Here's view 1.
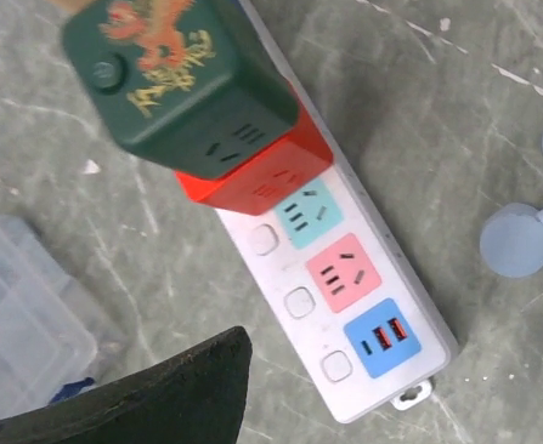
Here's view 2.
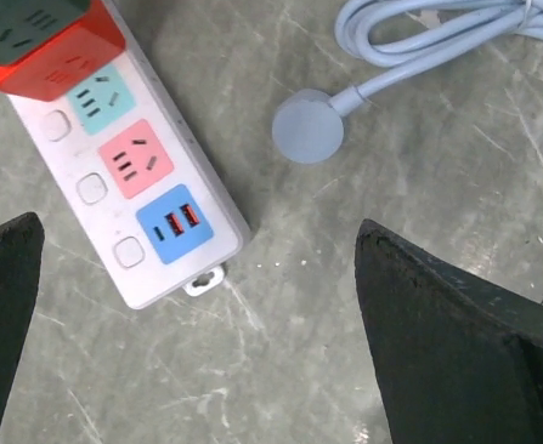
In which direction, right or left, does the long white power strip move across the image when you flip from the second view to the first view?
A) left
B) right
B

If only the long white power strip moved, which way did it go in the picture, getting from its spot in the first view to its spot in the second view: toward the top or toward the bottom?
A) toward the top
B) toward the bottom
A

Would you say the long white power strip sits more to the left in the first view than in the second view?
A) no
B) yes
A

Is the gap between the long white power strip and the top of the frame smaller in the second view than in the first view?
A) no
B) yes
B

